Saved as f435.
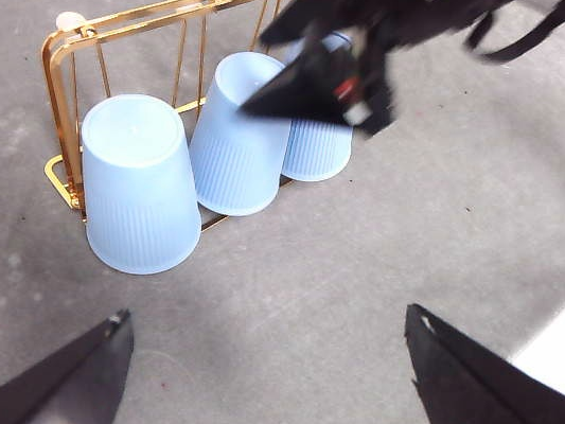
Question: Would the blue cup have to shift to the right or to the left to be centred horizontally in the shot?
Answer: right

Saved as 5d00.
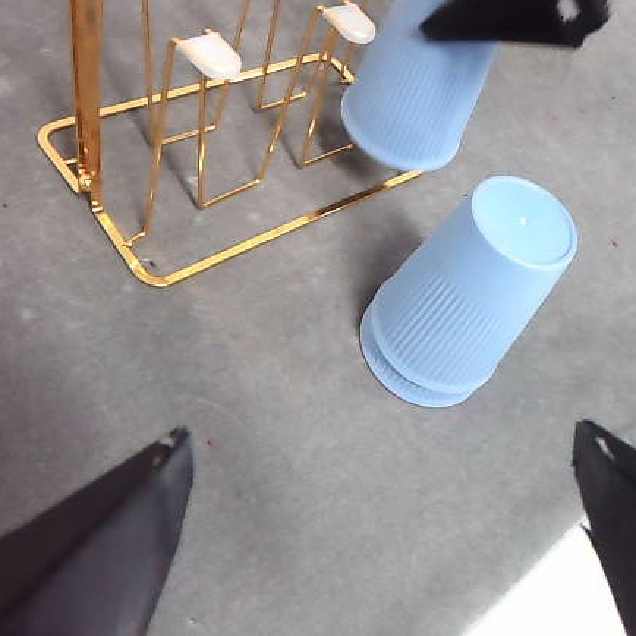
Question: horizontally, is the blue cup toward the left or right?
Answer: right

